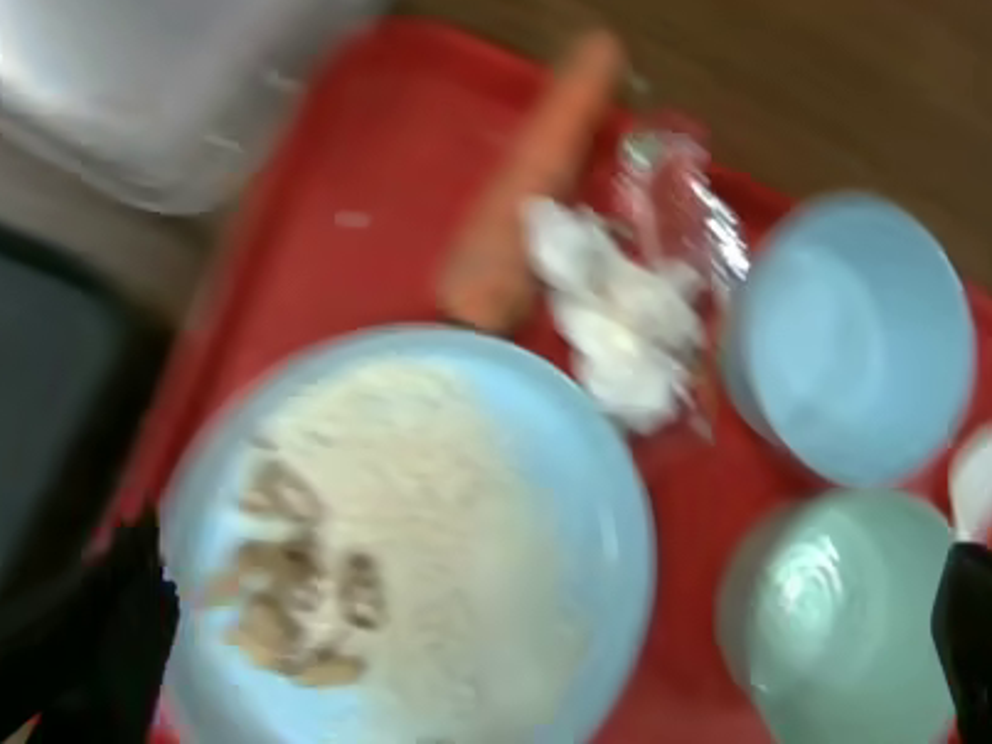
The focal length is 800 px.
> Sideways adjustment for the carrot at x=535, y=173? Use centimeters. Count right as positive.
-0.8
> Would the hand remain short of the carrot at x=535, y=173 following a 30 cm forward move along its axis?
No
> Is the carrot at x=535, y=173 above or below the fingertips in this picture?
Above
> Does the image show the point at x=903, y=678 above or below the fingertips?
Below
